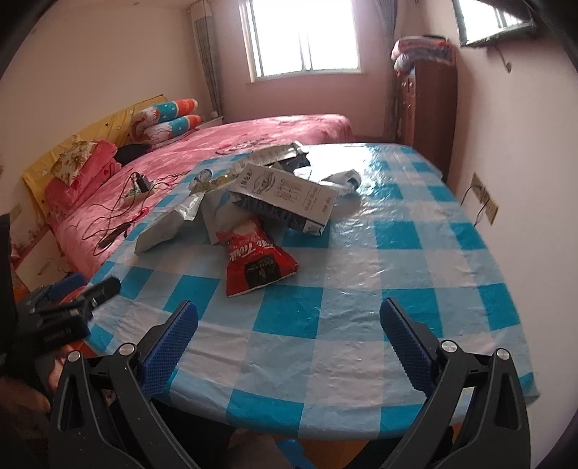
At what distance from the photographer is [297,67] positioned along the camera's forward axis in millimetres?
2155

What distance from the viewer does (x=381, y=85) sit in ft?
6.164

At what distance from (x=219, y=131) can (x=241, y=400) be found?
1.861 metres

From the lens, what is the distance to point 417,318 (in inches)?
6.57

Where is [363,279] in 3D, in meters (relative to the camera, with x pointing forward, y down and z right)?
(0.213, 0.040, 0.072)

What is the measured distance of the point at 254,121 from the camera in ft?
5.699

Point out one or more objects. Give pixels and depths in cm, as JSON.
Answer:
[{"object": "checked bench", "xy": [361, 288], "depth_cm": 20.4}, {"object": "red snack bag", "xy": [253, 263], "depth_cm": 22.8}, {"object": "milk carton", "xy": [285, 198], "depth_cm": 27.0}]

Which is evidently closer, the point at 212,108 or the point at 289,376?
the point at 289,376

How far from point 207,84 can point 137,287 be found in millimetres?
3226

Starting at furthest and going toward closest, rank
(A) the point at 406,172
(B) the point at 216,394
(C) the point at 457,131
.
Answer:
(C) the point at 457,131
(A) the point at 406,172
(B) the point at 216,394

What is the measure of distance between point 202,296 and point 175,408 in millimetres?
126

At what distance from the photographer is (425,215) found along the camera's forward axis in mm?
274

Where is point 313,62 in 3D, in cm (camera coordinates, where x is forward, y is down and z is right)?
(205.4, -213.0, 26.4)

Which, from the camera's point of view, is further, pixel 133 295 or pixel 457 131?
pixel 457 131

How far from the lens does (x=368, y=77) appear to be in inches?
73.91

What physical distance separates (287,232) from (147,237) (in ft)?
0.711

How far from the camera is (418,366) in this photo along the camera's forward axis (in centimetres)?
6.4

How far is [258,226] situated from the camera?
0.878 ft
